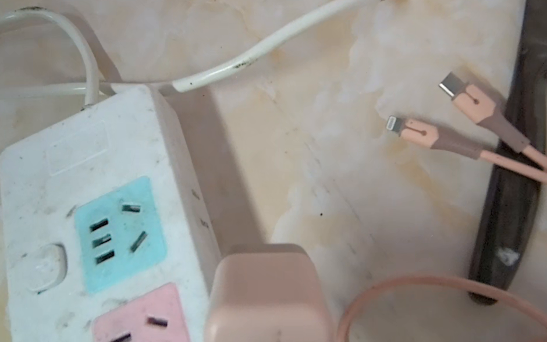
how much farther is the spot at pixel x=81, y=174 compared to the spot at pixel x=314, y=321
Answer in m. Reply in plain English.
Approximately 0.088 m.

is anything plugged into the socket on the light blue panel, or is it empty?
the socket on the light blue panel is empty.

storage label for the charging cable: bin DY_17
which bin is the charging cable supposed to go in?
the charging cable should go in bin DY_17.

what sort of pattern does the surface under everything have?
marbled, cream and beige

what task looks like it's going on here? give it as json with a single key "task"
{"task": "plugging a charger into a power strip"}

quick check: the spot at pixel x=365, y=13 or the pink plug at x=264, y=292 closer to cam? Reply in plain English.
Pretty sure it's the pink plug at x=264, y=292.

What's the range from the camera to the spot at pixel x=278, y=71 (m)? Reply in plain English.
Roughly 0.198 m from the viewpoint.

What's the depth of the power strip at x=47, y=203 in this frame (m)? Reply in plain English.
Roughly 0.163 m from the viewpoint.

